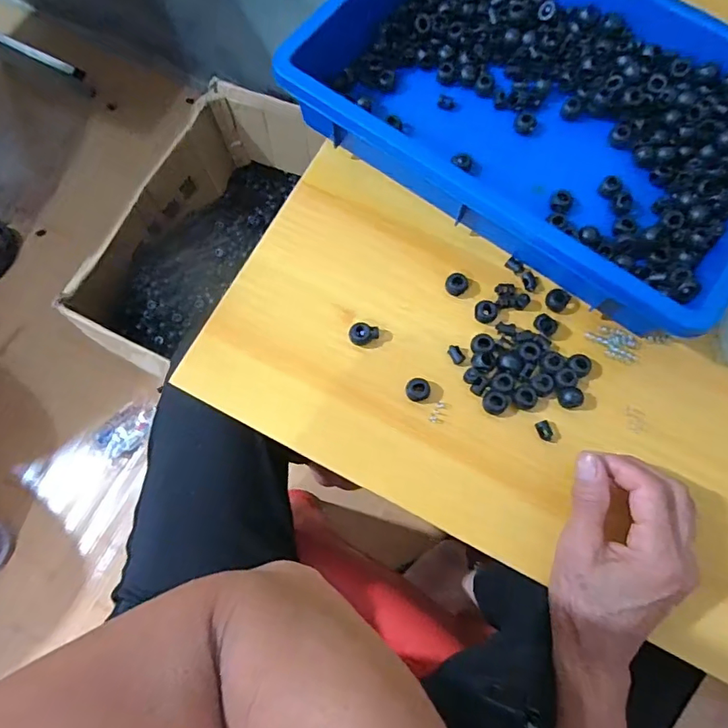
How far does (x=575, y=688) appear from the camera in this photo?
282 mm

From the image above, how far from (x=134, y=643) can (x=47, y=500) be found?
0.78m

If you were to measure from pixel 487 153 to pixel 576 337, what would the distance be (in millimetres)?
168

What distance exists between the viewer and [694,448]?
352 mm

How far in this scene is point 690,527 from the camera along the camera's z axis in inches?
11.25

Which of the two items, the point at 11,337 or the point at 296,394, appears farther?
the point at 11,337

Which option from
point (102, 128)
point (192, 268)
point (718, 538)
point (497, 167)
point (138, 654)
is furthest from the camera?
point (102, 128)

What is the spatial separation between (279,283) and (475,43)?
0.26 meters

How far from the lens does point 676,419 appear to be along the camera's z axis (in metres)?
0.35

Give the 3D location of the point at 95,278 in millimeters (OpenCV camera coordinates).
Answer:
(-377, -120, 699)

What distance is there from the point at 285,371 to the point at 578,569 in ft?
0.75

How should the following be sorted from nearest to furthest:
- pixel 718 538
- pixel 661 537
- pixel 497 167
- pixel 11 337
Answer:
pixel 661 537 → pixel 718 538 → pixel 497 167 → pixel 11 337

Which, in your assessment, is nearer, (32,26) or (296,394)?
(296,394)

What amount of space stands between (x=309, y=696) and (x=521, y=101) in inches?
17.27

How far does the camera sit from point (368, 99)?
413 millimetres

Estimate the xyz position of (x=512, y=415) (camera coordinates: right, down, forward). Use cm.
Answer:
(10.7, 3.7, 35.6)

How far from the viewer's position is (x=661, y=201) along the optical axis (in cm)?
38.3

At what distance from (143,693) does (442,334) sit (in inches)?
11.13

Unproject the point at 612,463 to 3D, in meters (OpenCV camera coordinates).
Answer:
(0.152, 0.061, 0.304)

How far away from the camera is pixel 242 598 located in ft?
0.57

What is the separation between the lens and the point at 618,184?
1.259 feet

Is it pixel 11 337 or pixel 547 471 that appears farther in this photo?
pixel 11 337

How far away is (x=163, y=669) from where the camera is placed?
5.99 inches
